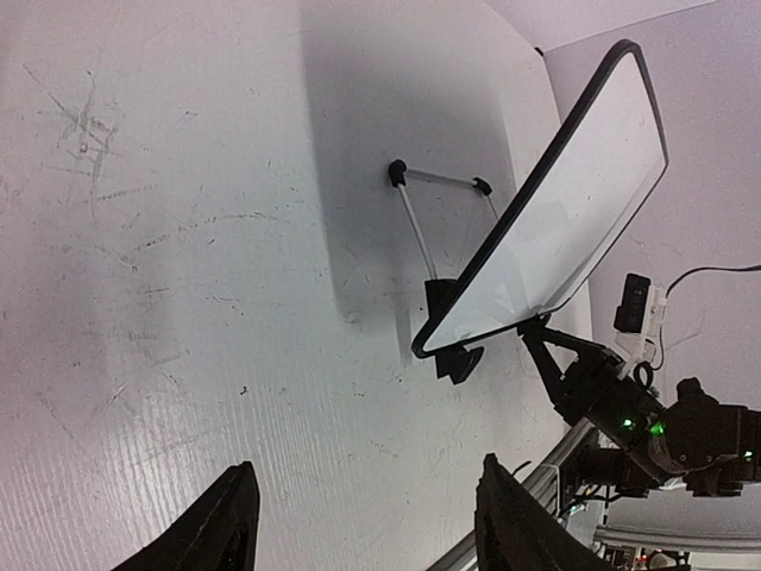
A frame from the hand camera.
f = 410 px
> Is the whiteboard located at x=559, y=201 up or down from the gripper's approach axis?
To aim directly at the whiteboard located at x=559, y=201, the end effector must shift, in its own frame, up.
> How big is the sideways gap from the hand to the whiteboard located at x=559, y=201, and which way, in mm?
The left/right displacement of the whiteboard located at x=559, y=201 relative to the tool tip is 100 mm right.
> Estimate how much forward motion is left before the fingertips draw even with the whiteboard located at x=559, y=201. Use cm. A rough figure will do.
To be level with the whiteboard located at x=559, y=201, the gripper must still advance 13 cm.
